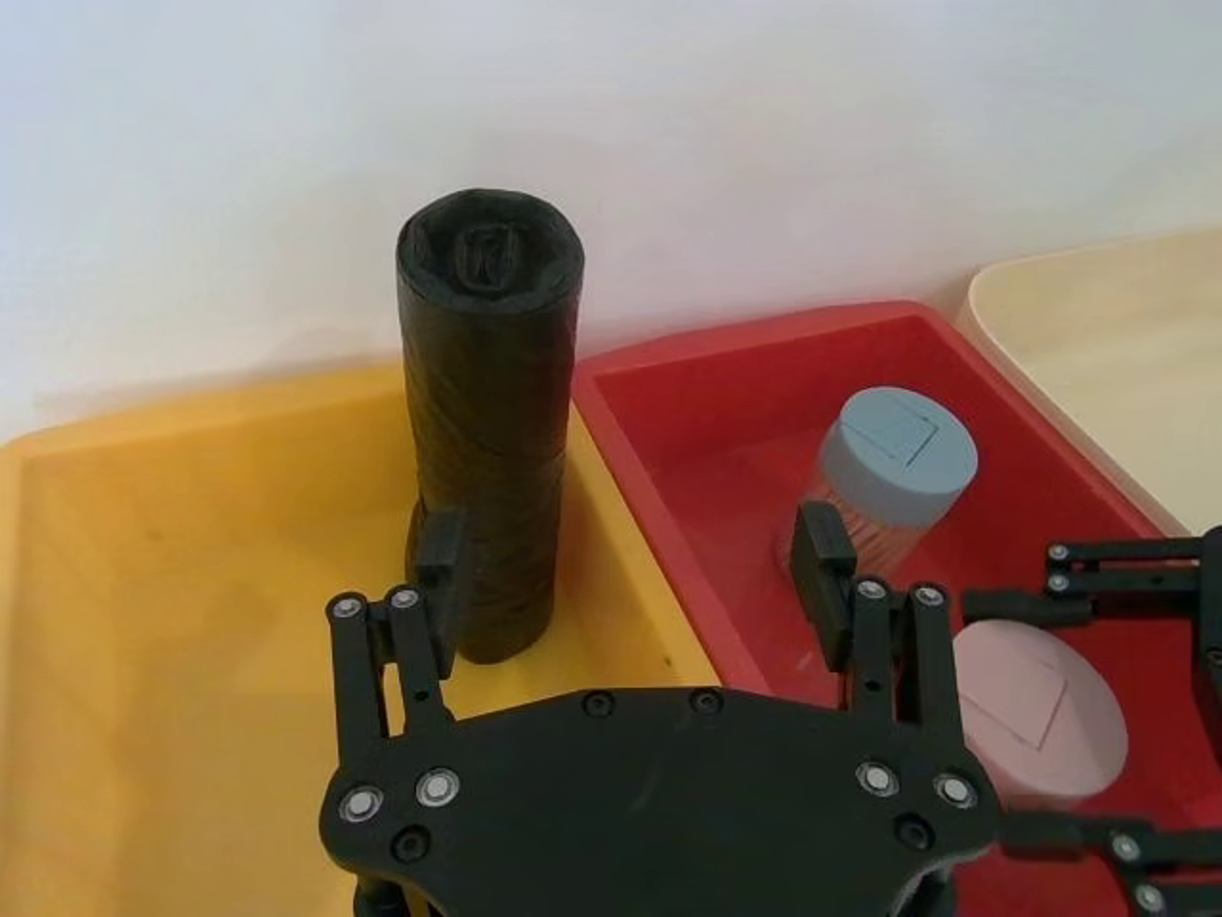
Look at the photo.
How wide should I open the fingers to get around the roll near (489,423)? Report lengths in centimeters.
4.1
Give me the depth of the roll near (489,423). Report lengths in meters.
0.185
